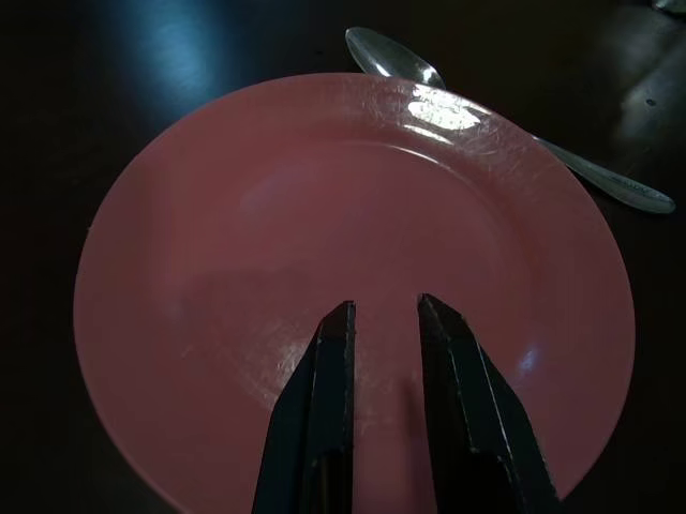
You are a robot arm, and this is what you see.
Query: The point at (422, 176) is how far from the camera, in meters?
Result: 0.209 m.
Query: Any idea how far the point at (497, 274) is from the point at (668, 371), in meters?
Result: 0.074 m.
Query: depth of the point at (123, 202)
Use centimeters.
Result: 16.9 cm.
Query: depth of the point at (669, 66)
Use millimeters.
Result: 303 mm.
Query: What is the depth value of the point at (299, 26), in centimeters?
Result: 27.6 cm.
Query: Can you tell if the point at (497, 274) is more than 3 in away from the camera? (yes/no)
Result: Yes.
